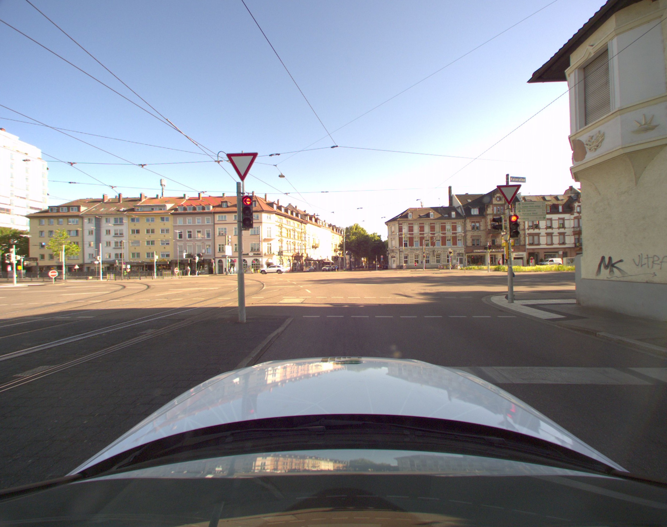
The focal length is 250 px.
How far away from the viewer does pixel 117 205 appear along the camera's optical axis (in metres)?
62.2

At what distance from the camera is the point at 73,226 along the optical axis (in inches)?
2312

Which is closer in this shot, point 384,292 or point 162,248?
point 384,292

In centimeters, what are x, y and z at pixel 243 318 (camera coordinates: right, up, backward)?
(-240, -141, -632)

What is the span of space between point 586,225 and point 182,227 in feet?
222

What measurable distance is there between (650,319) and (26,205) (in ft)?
421

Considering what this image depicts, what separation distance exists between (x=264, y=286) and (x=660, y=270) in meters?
16.3

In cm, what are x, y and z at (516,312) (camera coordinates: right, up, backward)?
(536, -150, -752)

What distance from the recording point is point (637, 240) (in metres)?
6.14

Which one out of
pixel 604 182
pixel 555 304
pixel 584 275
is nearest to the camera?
pixel 604 182

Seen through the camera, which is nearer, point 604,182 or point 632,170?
point 632,170

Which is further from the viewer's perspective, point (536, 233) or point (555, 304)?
point (536, 233)

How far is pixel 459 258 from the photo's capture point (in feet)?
188

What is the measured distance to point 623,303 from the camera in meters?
6.41

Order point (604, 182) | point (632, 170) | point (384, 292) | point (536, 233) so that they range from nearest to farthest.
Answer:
point (632, 170)
point (604, 182)
point (384, 292)
point (536, 233)

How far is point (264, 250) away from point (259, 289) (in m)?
45.4

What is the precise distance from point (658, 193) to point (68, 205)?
313ft

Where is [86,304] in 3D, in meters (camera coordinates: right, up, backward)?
(-10.09, -1.68, -10.01)

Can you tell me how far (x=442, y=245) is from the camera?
57.4 m

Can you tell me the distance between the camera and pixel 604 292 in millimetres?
6889

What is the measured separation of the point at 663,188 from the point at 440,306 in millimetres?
5733

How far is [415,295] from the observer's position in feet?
36.6

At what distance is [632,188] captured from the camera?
6203 mm
